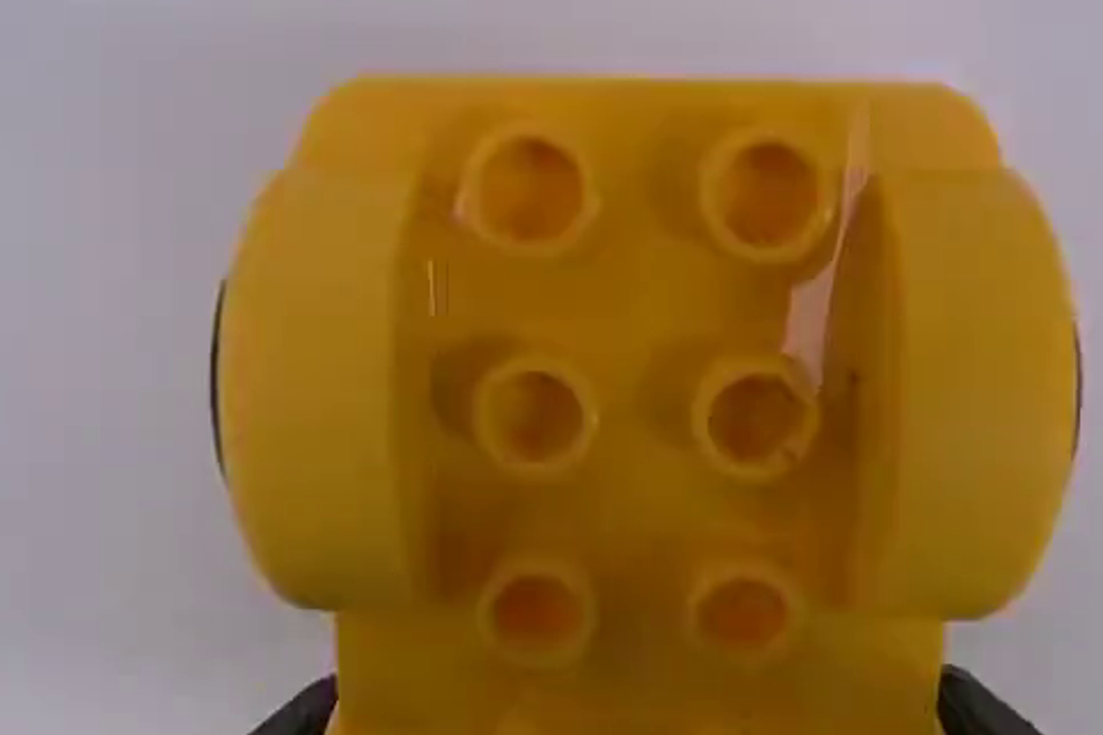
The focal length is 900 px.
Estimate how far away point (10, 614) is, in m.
0.147
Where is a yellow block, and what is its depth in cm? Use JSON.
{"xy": [637, 436], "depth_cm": 7.0}
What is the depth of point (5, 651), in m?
0.149
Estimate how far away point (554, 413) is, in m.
0.068
